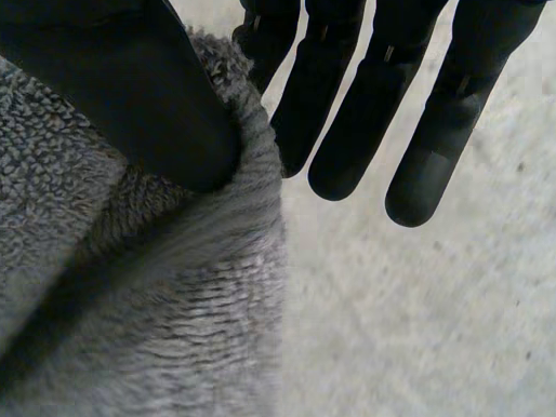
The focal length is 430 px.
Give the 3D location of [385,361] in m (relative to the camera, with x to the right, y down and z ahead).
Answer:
(0.142, 0.203, 0.560)

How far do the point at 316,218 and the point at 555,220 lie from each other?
315mm

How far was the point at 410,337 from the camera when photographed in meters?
0.560

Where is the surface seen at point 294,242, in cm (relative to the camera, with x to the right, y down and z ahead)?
(2.3, 4.7, 58.4)

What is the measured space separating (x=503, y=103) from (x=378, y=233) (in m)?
0.246

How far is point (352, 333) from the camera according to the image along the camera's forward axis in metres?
0.567

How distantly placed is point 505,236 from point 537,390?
20.2 cm

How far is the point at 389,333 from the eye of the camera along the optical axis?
22.18 inches

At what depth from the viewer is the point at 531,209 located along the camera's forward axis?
22.09 inches

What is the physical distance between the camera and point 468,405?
0.547 metres

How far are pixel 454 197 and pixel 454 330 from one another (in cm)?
17.6

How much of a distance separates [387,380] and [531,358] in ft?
0.615

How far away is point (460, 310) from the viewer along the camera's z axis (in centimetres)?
55.9

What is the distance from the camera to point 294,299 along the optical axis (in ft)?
1.895

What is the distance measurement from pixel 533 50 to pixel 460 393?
0.471m

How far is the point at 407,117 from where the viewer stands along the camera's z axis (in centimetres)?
58.6

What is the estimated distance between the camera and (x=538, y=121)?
56.8 cm

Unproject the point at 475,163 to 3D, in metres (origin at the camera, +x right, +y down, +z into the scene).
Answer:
(0.266, -0.060, 0.571)
